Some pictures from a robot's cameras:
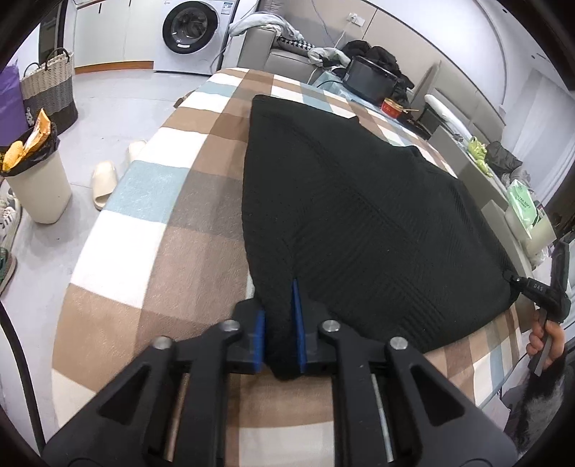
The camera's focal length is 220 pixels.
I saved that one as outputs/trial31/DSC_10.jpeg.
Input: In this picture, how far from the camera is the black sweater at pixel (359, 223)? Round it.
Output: About 0.18m.
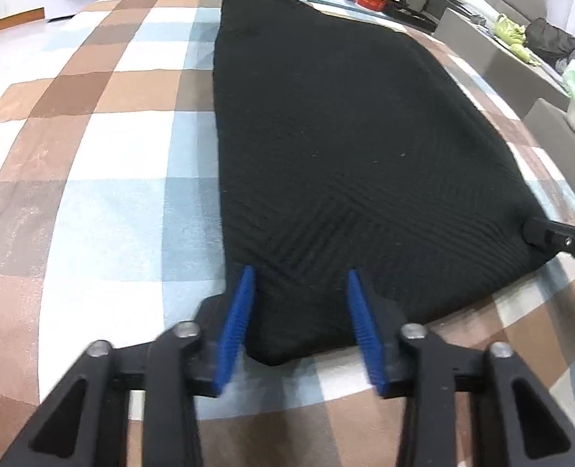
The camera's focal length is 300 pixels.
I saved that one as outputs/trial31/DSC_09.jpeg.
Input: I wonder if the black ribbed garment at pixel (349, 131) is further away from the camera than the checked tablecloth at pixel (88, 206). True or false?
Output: True.
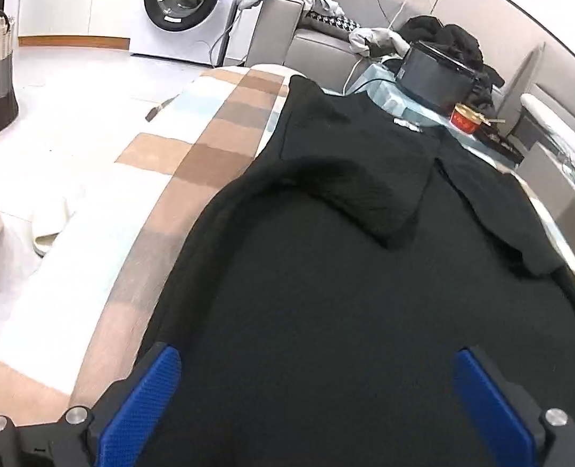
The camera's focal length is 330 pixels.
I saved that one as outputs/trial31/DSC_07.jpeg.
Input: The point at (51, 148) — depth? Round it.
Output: About 0.95m.
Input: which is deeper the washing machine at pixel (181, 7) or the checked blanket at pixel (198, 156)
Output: The washing machine.
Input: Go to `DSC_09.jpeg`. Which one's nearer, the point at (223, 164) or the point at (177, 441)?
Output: The point at (177, 441).
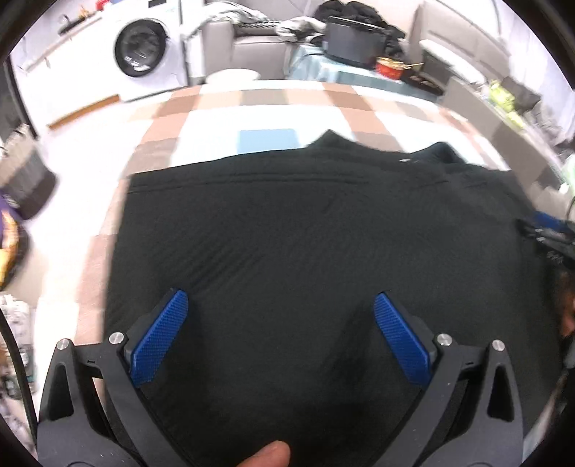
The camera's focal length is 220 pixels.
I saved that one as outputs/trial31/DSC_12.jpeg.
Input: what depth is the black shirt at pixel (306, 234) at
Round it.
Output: About 0.13m.
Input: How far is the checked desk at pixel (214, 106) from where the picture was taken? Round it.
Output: About 0.22m.
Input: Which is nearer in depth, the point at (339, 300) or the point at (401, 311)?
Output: The point at (401, 311).
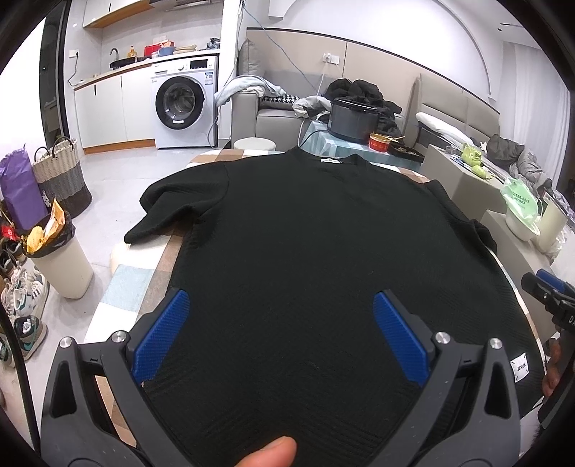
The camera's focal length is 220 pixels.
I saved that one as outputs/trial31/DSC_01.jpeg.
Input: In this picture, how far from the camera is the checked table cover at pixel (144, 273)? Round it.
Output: About 0.25m.
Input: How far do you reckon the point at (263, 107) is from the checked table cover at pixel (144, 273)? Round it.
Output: About 1.63m.
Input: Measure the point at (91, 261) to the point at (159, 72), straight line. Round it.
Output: About 1.60m.
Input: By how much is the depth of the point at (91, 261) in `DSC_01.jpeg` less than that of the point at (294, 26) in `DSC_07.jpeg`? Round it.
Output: 0.54m.
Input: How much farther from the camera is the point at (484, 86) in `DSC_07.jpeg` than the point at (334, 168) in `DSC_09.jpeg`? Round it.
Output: 1.09m.
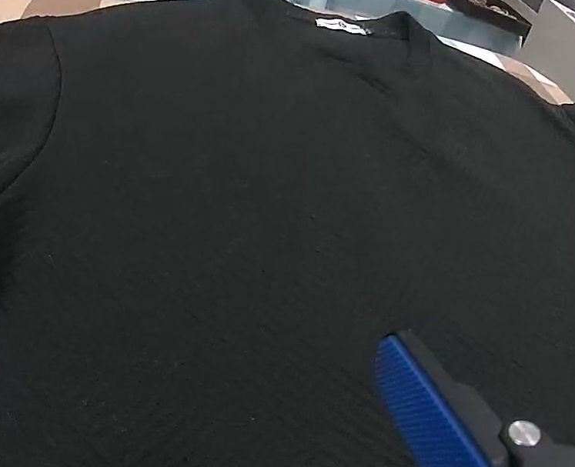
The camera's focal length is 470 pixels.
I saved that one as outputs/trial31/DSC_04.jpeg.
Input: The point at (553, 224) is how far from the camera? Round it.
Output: About 0.31m.
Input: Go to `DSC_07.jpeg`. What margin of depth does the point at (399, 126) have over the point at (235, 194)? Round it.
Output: About 0.25m.
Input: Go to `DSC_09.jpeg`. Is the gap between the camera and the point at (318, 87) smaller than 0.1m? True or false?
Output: False.
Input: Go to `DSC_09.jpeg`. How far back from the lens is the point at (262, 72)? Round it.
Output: About 0.21m.
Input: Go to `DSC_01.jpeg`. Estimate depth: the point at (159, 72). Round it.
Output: About 1.36m.
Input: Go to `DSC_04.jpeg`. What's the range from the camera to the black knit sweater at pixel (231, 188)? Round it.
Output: About 0.24m.
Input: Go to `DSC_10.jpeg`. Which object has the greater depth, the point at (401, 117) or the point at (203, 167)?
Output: The point at (401, 117).
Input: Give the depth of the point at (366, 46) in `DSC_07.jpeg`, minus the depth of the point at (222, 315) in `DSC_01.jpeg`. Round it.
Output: 1.20m.
